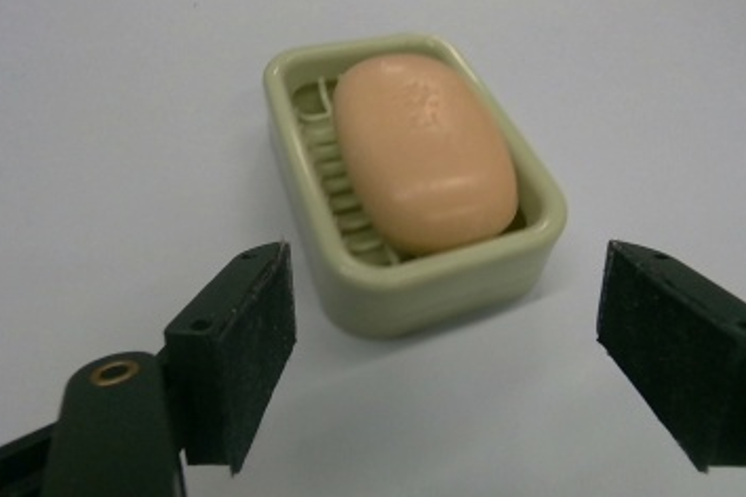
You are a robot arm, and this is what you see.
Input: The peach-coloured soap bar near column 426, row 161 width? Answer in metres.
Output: around 0.054 metres
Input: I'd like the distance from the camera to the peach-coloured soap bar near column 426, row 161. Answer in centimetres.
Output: around 14.7 centimetres
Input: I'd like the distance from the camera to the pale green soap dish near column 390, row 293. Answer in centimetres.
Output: around 14.0 centimetres
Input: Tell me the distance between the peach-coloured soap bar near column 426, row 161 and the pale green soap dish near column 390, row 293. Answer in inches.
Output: around 1.7 inches
